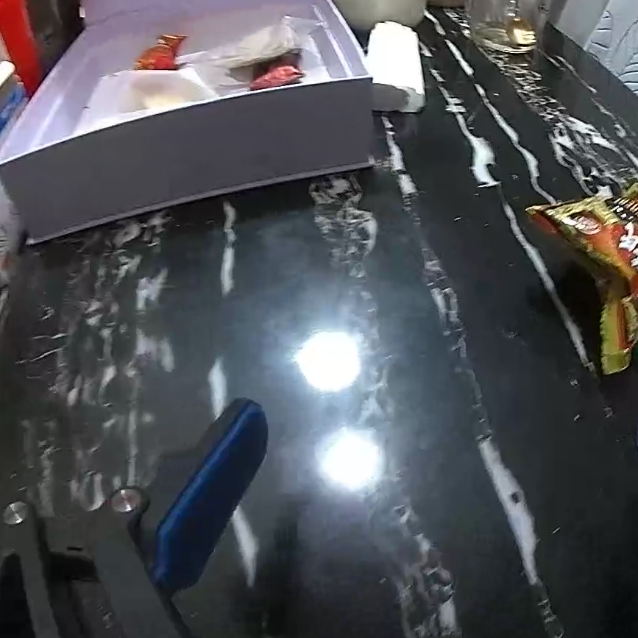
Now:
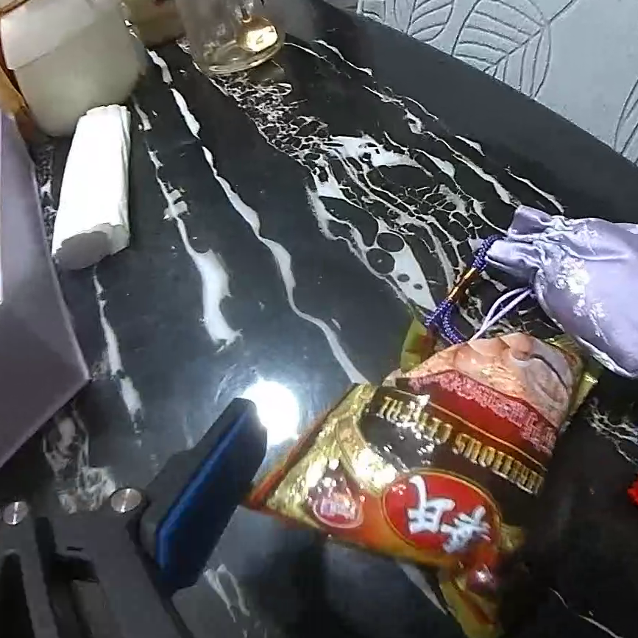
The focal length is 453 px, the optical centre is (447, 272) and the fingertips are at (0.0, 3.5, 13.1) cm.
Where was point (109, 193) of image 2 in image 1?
[412, 74]
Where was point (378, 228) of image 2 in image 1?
[592, 172]
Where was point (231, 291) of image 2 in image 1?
[495, 162]
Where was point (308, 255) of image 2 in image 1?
[546, 167]
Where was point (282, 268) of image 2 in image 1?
[530, 165]
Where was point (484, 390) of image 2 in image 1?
out of view
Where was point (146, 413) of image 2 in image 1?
[418, 196]
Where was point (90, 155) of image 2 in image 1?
[392, 47]
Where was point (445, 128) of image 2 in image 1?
out of view
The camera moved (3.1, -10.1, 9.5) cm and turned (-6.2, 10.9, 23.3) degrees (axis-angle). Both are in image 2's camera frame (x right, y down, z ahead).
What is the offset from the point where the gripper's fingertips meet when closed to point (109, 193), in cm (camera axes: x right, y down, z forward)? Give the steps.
Same point in image 1: (412, 74)
Lens distortion: significant, but it mostly cancels in the depth
Corrected for the turn = (412, 74) rotated by (6.2, -10.9, -23.3) degrees = (225, 54)
Parallax in y = 54 - 193 = -139 px
Pixels from centre = 54 - 272 = -218 px
Depth = (focal length * move down - pixels from centre * move ahead) / parallax = (453 * (-10.1) - (-218) * 9.5) / (-139) = (-4575.3 - (-2071)) / (-139) = -2504.3 / (-139) = 18.0 cm
Right of the camera ≈ -17.2 cm
Down from the camera ≈ -4.1 cm
From the fingertips = (right, down, depth) - fingertips = (-17.2, -4.1, 18.0) - (0.0, 3.5, 13.1) = (-17.2, -7.6, 4.9) cm
Is that point where the fingertips would close? no
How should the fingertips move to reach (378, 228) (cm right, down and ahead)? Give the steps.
Same point in image 1: (592, 172)
Lens distortion: too large to triangulate
Estimated depth ≈ 19.2 cm
Right of the camera = (x - centre x) * depth / focal length = (378 - 447) * 19.2 / 453 = -2.9 cm
Down from the camera = (y - centre y) * depth / focal length = (228 - 272) * 19.2 / 453 = -1.9 cm
From the fingertips = (right, down, depth) - fingertips = (-2.9, -1.9, 19.2) - (0.0, 3.5, 13.1) = (-2.9, -5.4, 6.1) cm
Is that point where the fingertips would close? no
